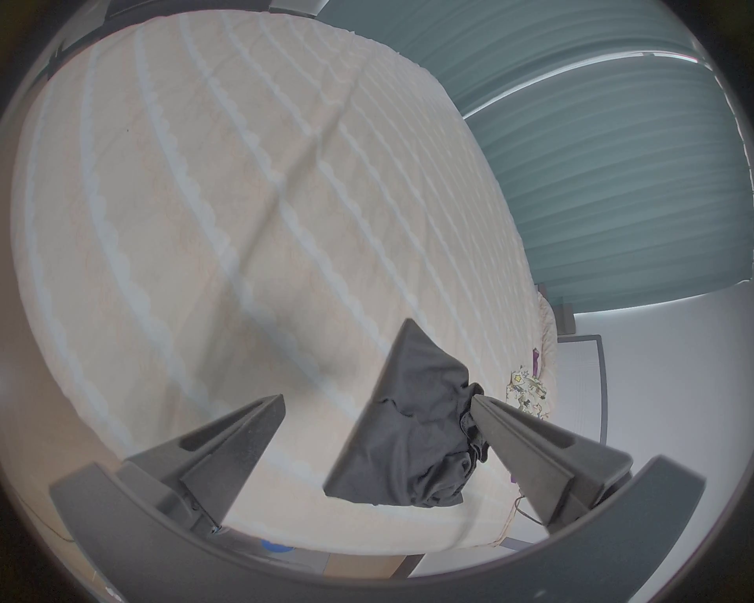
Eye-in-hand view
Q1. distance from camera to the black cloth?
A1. 20.9 cm

